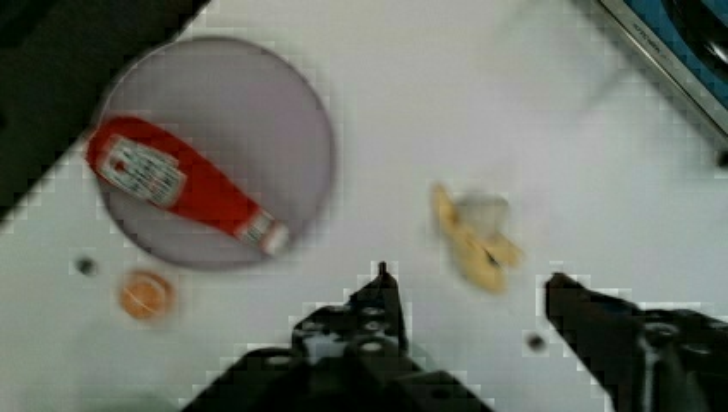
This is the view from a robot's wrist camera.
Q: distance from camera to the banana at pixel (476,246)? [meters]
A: The depth is 0.569 m.
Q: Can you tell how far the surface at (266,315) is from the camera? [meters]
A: About 0.570 m from the camera.
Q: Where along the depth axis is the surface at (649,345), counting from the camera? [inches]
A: Its depth is about 4.7 in.
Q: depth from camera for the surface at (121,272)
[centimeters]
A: It's about 56.8 cm away.
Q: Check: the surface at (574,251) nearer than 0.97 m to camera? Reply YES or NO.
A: YES.
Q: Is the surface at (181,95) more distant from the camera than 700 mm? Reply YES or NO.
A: NO.
